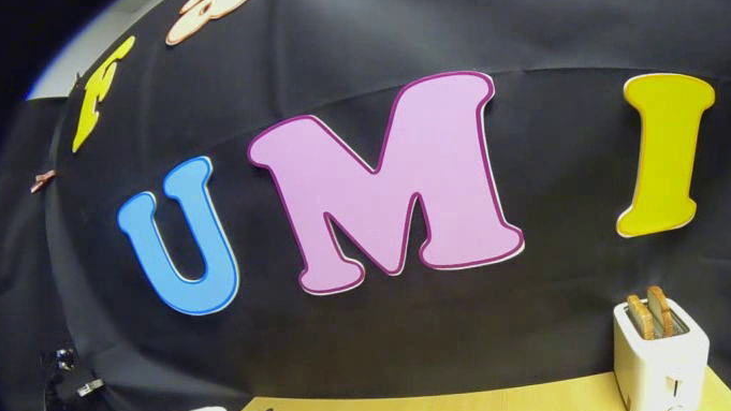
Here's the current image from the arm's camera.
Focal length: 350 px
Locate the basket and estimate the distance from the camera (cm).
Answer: no basket in this image
Now determine: the white toaster or pixel x=647, y=209, which is farther from the camera?
Answer: pixel x=647, y=209
Give the depth of pixel x=505, y=184 relative to the camera.
Answer: 43.5 centimeters
Distance of pixel x=646, y=400 from the lens?
Answer: 28.3 centimeters
